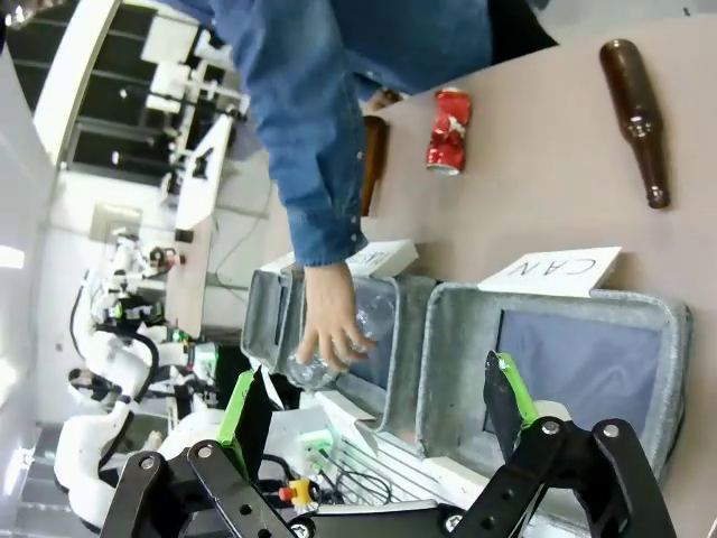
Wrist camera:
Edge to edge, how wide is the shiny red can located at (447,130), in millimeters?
around 50 mm

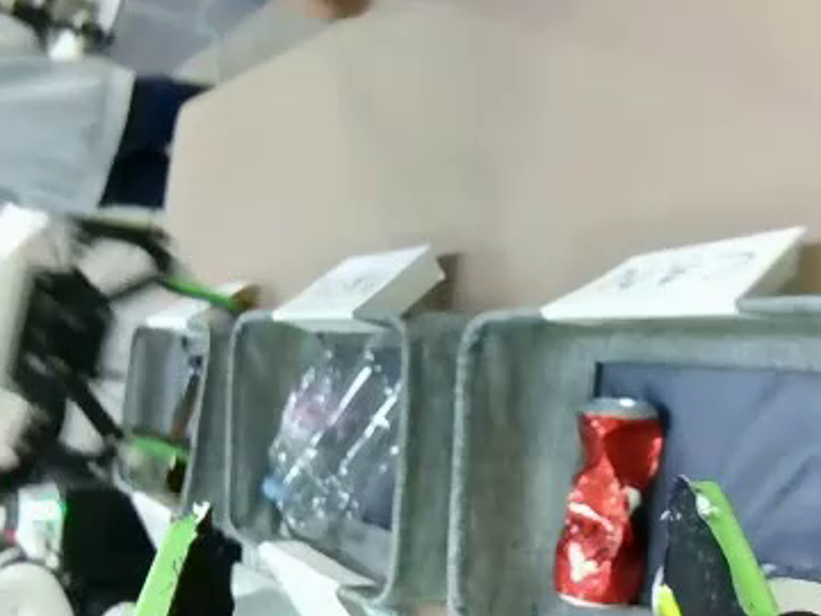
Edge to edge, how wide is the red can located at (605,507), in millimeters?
around 51 mm

